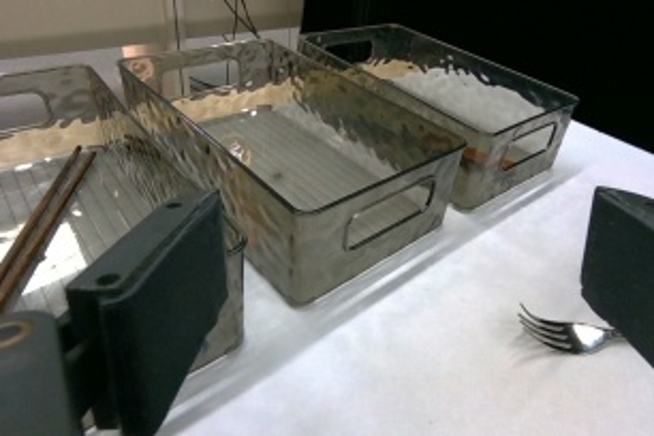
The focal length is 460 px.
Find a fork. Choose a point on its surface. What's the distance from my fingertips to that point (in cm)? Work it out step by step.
Where the fingertips would meet: pixel (411, 206), depth ≈ 11.2 cm
Fork: pixel (571, 336), depth ≈ 28.9 cm
Ahead = object depth - fingertip depth = 28.9 - 11.2 = 17.7 cm
Right of the fingertips ≈ 11.8 cm
Down from the fingertips ≈ 9.2 cm
Total distance = √(ahead² + right² + down²) = √(17.7² + 11.8² + 9.2²) = 23.2 cm
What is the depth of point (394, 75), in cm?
61.5
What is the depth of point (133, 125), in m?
0.31
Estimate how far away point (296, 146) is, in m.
0.45
